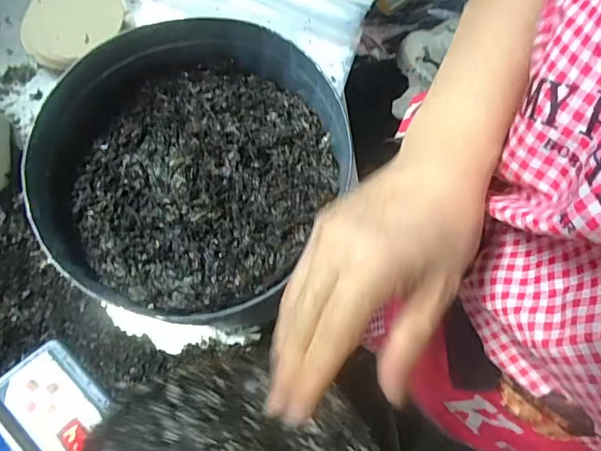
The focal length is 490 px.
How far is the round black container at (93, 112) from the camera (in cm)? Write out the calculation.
Edge pixels: (23, 174), (358, 174)
Actual size ≈ 25.2 cm
Size in the image = 358 − 23 = 335 px
Distance from the camera = focal length × actual size / size in the image = 490 × 25.2 / 335 = 36.9 cm
